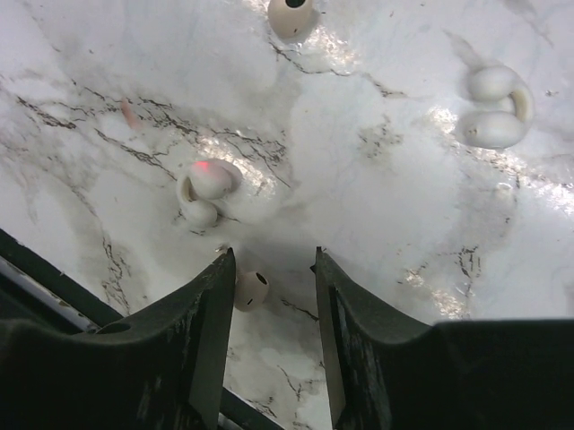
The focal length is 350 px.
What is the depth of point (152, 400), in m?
0.061
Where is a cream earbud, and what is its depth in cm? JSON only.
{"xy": [288, 15], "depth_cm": 11.9}
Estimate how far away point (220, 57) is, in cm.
13.9
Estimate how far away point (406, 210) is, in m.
0.141
